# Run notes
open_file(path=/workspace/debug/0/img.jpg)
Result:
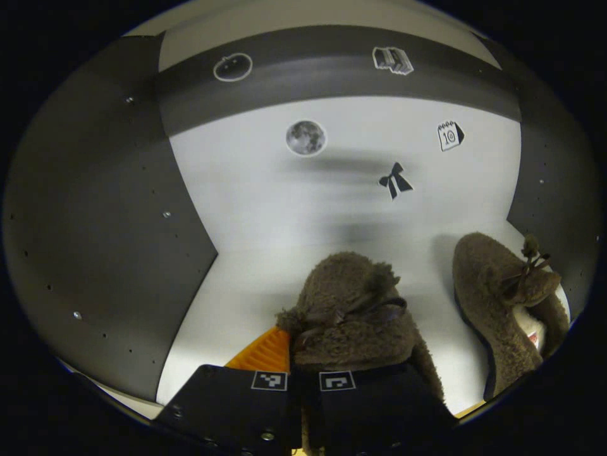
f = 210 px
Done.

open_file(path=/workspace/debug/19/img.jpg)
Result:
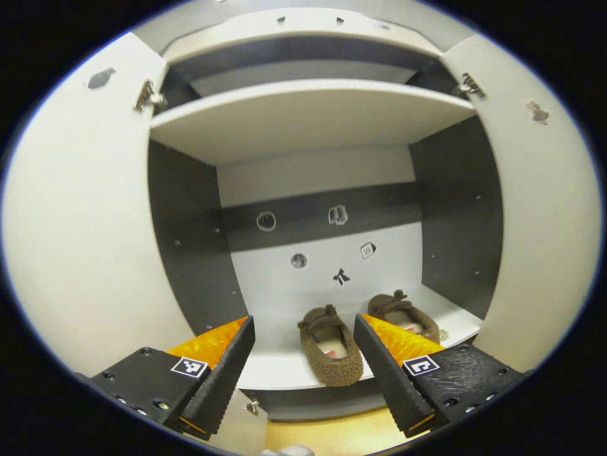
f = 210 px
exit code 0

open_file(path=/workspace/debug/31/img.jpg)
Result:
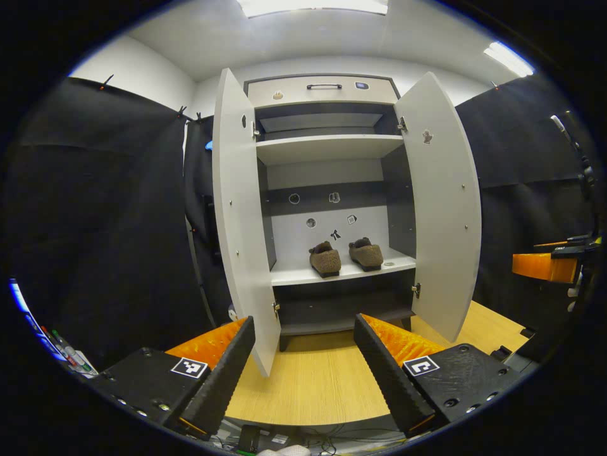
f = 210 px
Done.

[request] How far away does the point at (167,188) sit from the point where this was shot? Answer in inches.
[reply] 34.4 in
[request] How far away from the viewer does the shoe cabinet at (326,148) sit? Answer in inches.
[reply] 24.4 in
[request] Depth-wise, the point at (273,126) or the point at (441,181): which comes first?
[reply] The point at (441,181)
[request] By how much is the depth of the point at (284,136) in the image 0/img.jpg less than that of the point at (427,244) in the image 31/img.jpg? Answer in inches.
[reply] 11.9 in
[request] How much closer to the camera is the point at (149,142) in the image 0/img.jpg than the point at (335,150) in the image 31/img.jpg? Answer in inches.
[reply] 19.1 in
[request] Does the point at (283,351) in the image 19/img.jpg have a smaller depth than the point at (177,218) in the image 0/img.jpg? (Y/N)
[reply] N
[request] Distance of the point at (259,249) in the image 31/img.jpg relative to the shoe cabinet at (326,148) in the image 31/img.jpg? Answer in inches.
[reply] 16.7 in
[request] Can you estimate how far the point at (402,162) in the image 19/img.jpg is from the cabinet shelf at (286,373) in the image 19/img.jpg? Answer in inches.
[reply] 22.6 in
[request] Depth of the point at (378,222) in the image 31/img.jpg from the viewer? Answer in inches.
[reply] 31.8 in
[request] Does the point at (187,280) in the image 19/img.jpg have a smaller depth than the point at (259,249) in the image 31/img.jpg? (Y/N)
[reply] Y
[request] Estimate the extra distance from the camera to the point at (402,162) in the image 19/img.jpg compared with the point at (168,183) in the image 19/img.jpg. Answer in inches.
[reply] 8.8 in
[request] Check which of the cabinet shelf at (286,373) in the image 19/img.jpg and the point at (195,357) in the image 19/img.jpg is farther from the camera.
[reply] The cabinet shelf at (286,373) in the image 19/img.jpg
